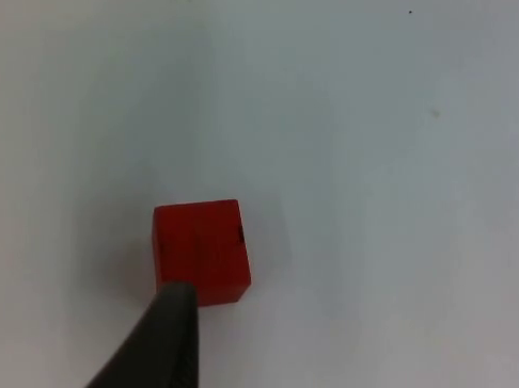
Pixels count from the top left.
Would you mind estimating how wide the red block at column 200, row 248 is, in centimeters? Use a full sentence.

The breadth of the red block at column 200, row 248 is about 5.0 centimeters.

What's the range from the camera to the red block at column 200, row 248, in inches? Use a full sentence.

Seen from the camera, the red block at column 200, row 248 lies at a depth of 14.0 inches.

